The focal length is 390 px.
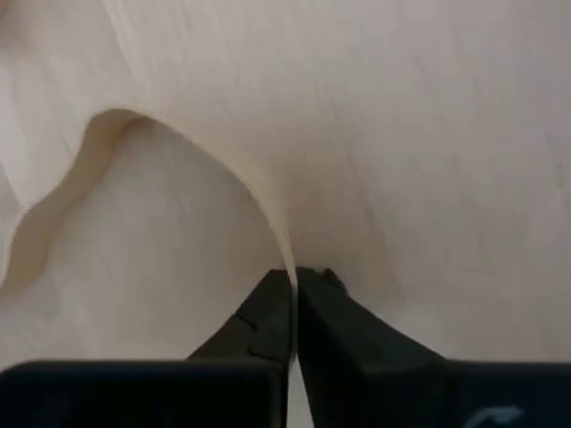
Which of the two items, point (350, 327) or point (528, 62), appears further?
point (528, 62)

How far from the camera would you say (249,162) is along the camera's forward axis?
0.107 meters

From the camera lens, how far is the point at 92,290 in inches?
4.41

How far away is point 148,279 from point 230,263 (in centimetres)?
2.6

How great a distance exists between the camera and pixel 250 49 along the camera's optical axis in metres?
0.102

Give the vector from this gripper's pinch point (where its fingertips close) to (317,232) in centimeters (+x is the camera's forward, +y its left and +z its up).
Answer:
(0.0, -0.8, 1.4)

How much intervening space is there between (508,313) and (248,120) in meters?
0.091

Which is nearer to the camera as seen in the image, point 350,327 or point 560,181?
point 350,327

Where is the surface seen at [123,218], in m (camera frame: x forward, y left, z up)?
(0.109, 0.048, -0.001)

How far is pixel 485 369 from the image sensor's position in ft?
0.118

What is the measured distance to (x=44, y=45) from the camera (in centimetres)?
10.0

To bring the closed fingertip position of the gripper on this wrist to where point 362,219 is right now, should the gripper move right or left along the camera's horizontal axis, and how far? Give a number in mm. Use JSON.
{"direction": "right", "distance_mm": 20}

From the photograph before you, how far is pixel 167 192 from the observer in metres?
0.108

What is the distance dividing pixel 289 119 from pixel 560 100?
0.231 ft

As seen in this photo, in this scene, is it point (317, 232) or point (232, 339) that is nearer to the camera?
point (232, 339)

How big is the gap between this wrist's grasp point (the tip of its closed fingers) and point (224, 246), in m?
0.021

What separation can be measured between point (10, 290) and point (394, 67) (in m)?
0.129

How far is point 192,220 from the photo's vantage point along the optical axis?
0.359 feet

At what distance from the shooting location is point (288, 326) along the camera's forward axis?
7.2 centimetres

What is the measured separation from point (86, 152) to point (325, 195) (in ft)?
0.222

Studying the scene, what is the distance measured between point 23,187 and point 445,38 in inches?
4.85

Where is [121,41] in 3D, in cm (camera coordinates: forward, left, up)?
(10.0, 4.4, 4.7)

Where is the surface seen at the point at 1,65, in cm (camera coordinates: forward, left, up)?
(10.0, 7.9, 4.1)

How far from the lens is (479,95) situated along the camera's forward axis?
0.105 meters

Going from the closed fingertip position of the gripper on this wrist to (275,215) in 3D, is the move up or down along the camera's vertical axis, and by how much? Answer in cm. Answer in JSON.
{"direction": "up", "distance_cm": 1.8}
